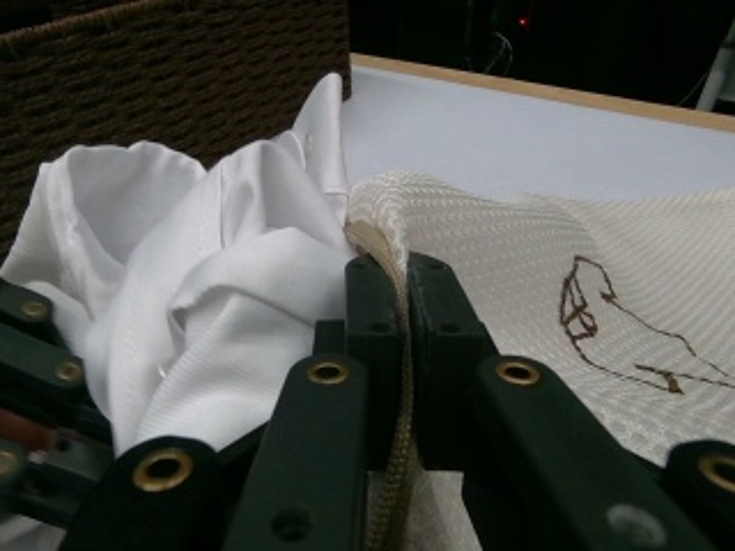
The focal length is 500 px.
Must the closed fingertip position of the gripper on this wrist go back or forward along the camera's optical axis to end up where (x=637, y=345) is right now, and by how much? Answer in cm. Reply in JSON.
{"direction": "forward", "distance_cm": 11.2}

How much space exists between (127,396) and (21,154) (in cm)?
25.3

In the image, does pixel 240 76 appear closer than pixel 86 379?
No

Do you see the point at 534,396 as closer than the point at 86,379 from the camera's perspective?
Yes

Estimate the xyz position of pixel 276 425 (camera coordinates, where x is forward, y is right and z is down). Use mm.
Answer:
(61, -11, 19)

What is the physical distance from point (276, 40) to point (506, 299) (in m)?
0.292

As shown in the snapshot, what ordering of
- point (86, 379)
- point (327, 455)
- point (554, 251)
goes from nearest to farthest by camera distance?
point (327, 455), point (86, 379), point (554, 251)

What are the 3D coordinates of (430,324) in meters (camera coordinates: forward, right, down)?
(0.081, 0.010, 0.008)

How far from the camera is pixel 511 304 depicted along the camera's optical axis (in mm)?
203

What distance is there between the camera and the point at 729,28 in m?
1.349

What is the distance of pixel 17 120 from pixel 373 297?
281 mm

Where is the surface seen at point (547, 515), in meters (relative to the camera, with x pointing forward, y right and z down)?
(0.051, 0.018, 0.024)

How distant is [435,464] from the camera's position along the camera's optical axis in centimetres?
8.2

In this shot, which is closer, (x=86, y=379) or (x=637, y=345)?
(x=86, y=379)

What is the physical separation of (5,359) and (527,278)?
0.588ft

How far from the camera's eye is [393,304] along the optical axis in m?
0.092

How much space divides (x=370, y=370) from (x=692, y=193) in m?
0.301

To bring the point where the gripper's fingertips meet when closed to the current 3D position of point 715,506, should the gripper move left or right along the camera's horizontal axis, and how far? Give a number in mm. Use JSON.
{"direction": "right", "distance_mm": 31}

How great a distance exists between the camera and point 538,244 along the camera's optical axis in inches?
8.52

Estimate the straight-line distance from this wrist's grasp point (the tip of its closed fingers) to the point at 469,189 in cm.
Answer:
24.5

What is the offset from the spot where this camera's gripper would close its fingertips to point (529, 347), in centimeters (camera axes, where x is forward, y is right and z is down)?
(9.2, 6.1, 2.1)

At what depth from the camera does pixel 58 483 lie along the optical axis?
0.109 m

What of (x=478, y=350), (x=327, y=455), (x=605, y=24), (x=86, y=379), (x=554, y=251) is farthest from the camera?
(x=605, y=24)

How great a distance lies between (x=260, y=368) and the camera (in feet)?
0.323

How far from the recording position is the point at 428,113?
0.435 m

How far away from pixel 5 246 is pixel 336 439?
318mm

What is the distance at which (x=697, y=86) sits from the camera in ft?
4.834
